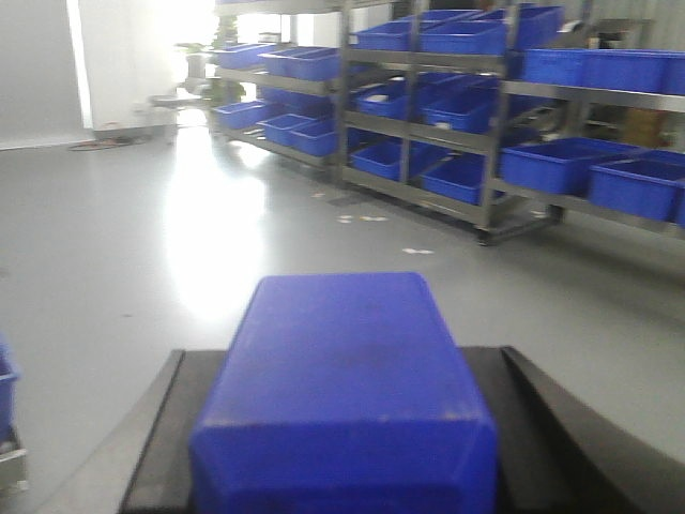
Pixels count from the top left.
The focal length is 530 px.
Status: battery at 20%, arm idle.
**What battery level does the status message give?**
The battery is at 20%.

**Okay, the spot at [287, 426] versus the spot at [587, 365]: which one's closer to the camera?**
The spot at [287, 426].

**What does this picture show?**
It shows a blue block-like object up close at a dark gripper, in a room with a grey floor and shelves of blue bins.

**The point located at [343, 428] from the spot at [481, 291], distance?**
Roughly 229.9 centimetres.

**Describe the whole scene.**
A plain blue block-like object is in the foreground, with dark gripper parts on either side of it. Behind it is a shiny grey floor, with metal shelving full of blue bins along the right and back. Bright light from the far end reflects off the floor.

**Tell me the distance between the camera and the point located at [343, 428].**
Roughly 7.3 centimetres.

